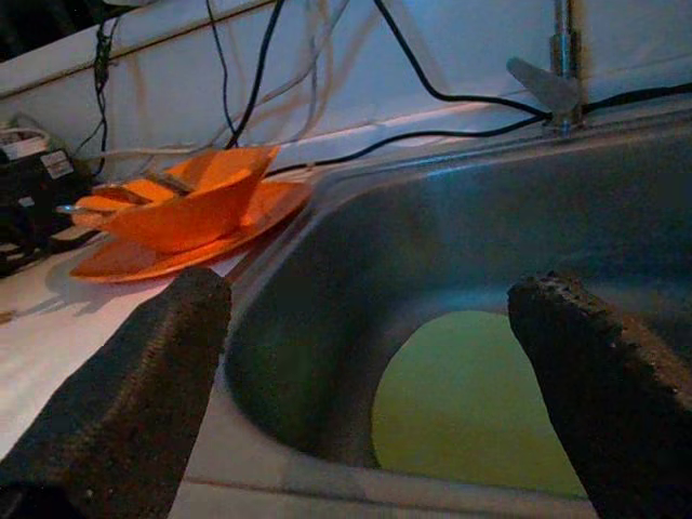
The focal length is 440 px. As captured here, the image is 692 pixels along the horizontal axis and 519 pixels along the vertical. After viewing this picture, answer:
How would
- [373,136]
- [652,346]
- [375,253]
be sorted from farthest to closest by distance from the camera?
1. [373,136]
2. [375,253]
3. [652,346]

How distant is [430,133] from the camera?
521 millimetres

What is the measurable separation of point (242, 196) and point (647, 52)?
42.7cm

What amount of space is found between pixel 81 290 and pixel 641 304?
1.726ft

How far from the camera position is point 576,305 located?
0.262 ft

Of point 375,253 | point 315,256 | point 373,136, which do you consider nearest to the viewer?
point 315,256

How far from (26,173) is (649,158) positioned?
0.761 m

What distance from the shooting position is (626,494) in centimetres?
6.7

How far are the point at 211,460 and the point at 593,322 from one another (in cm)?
15.7

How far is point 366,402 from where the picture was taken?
0.412 meters

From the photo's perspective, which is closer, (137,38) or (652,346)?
(652,346)

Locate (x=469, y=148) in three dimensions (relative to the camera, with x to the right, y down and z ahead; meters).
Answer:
(0.133, -0.113, 0.465)

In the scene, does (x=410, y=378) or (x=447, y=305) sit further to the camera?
(x=447, y=305)

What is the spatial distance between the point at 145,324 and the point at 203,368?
15 mm

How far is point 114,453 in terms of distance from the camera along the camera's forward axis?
2.20 inches

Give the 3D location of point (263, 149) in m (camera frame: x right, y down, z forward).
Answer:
(-0.083, -0.107, 0.444)

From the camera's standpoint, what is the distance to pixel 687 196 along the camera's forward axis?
0.388m

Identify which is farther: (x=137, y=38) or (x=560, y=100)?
(x=137, y=38)

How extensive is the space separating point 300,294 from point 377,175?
0.184 meters

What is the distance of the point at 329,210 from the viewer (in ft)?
1.426

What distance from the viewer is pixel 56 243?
0.541 m

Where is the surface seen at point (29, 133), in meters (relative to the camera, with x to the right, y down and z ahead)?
(-0.502, -0.194, 0.696)

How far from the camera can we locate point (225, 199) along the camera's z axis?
368mm
